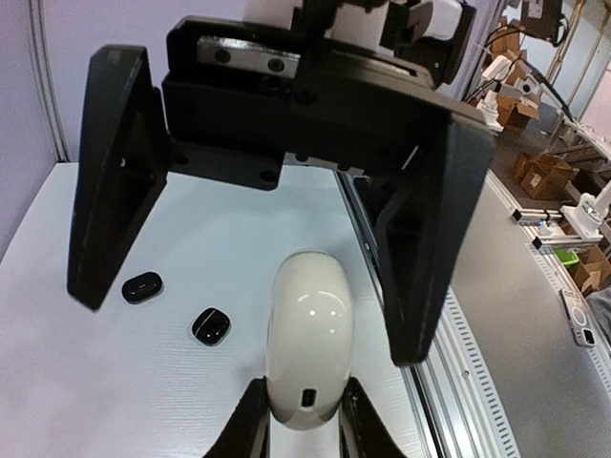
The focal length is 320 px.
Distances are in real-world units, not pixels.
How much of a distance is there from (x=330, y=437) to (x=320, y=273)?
1.261ft

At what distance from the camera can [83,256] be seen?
0.074 meters

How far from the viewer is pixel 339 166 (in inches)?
5.68

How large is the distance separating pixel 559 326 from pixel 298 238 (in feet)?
2.044

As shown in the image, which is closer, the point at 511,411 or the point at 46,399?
the point at 46,399

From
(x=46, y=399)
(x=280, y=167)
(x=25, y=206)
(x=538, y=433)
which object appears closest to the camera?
(x=280, y=167)

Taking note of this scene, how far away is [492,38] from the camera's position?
2.045ft

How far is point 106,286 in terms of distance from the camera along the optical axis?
0.088m

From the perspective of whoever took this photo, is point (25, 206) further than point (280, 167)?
Yes

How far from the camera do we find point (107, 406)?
0.327 m

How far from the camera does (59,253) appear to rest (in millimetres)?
472

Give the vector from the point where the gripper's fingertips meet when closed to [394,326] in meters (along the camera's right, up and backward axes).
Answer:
(0.029, 0.020, -0.005)

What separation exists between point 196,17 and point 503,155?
12.862 feet

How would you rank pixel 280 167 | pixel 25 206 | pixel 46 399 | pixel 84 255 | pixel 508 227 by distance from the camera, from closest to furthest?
pixel 84 255 < pixel 280 167 < pixel 46 399 < pixel 25 206 < pixel 508 227

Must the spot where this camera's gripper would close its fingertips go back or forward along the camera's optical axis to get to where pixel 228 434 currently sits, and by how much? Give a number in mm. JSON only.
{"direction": "back", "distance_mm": 29}

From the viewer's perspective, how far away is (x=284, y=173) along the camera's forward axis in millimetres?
750

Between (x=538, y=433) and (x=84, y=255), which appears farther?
(x=538, y=433)

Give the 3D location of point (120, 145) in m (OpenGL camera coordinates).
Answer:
(-0.055, 0.024, -0.085)

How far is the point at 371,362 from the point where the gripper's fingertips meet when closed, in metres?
0.403

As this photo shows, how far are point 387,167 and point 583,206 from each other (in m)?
1.133

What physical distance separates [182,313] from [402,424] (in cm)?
35.9

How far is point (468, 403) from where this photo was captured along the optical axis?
413 mm

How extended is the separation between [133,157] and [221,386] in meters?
0.368

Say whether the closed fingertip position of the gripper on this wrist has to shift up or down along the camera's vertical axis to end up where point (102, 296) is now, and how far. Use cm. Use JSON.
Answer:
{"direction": "up", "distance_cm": 3.1}

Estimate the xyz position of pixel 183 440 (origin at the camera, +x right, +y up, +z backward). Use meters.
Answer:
(-0.147, -0.267, -0.325)

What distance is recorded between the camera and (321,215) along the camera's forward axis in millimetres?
666

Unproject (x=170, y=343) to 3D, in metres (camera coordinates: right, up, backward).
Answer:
(-0.187, -0.168, -0.415)
